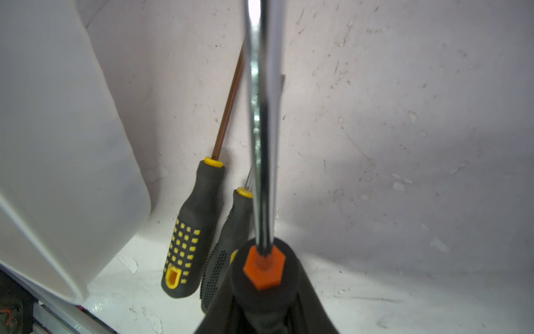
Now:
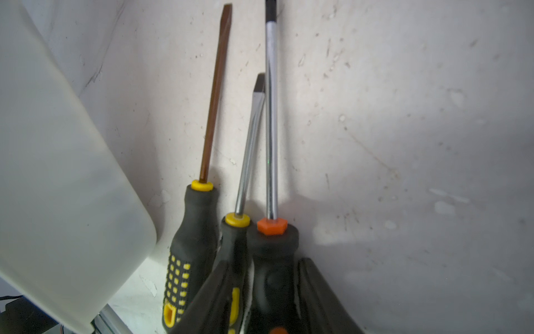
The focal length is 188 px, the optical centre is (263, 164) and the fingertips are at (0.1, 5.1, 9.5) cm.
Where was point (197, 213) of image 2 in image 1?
[209, 185]
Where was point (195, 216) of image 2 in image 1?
[206, 188]
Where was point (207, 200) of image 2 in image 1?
[219, 175]
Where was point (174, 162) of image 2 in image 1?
[177, 139]
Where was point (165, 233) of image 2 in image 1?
[158, 209]
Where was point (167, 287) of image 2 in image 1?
[172, 252]
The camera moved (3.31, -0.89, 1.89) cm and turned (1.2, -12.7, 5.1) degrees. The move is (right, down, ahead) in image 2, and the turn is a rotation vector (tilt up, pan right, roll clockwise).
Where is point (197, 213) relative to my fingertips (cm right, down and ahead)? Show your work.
Same point in image 1: (209, 185)
Lens distortion: small
Without the rotation = (209, 185) rotated by (-1.2, 12.7, -5.1) degrees = (254, 191)
Shift in x = 254 - 197 = 57 px
Pixels from centre = 254 - 263 = -9 px
Depth = (focal length × move right - pixels from centre × move ahead) / shift = (188 × 3.31 - (-9) × 1.89) / 57 = (622.28 - (-17.01)) / 57 = 639.29 / 57 = 11.2 cm
Right of the camera ≈ -4.0 cm
Down from the camera ≈ 2.7 cm
From the fingertips = (right, down, depth) - fingertips = (-4.0, 2.7, 11.2) - (0.1, 5.1, 9.5) = (-4.1, -2.4, 1.7) cm
Would the fingertips close on that exact spot? no
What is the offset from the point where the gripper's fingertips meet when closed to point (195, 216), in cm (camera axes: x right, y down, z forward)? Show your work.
Same point in image 1: (206, 188)
Lens distortion: small
Without the rotation = (206, 188) rotated by (-1.2, 12.7, -5.1) degrees = (252, 194)
Shift in x = 252 - 195 = 57 px
Pixels from centre = 252 - 263 = -11 px
Depth = (focal length × move right - pixels from centre × move ahead) / shift = (188 × 3.31 - (-11) × 1.89) / 57 = (622.28 - (-20.79)) / 57 = 643.07 / 57 = 11.3 cm
Right of the camera ≈ -4.2 cm
Down from the camera ≈ 2.9 cm
From the fingertips = (right, down, depth) - fingertips = (-4.2, 2.9, 11.3) - (0.1, 5.1, 9.5) = (-4.3, -2.2, 1.8) cm
Would the fingertips close on that exact spot? no
